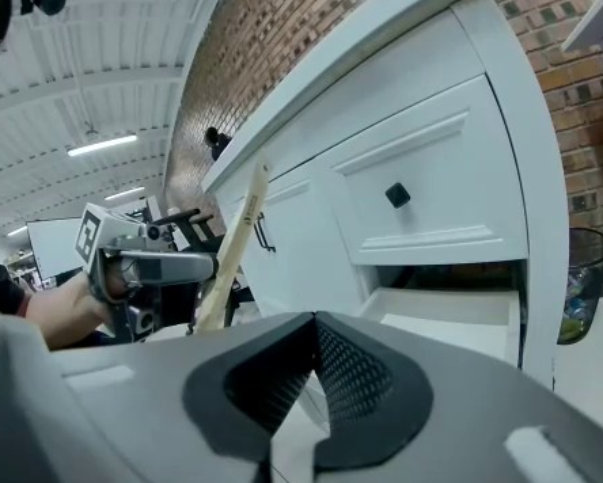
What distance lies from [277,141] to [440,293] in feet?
1.448

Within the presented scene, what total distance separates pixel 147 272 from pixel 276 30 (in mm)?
1242

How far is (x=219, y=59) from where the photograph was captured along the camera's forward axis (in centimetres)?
119.1

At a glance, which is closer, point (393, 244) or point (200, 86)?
point (393, 244)

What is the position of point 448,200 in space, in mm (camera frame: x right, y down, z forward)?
(183, -47, 216)

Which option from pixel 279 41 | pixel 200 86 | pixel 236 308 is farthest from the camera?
pixel 200 86

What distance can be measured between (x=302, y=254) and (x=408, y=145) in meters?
0.352

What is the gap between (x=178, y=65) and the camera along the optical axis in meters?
1.867

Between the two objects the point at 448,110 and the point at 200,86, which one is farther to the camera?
the point at 200,86

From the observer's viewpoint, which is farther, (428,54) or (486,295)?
(486,295)

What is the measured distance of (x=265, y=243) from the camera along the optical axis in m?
0.620

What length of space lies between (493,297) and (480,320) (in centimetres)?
4.9

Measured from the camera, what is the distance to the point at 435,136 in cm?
19.5

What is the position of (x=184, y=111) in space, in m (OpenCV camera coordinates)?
(-1.558, -1.626, 2.150)

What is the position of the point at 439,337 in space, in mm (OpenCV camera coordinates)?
(229, 169, 296)

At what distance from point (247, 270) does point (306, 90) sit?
0.744 m

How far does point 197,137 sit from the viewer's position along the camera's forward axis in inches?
79.81

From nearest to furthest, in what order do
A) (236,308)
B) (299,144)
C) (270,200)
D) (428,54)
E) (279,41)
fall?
1. (428,54)
2. (299,144)
3. (270,200)
4. (279,41)
5. (236,308)

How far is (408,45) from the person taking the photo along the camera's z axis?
16.2 cm

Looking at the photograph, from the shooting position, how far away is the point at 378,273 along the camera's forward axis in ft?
1.378

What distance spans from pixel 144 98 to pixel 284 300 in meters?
3.554

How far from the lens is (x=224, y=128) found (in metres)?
1.481

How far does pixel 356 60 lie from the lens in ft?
0.691
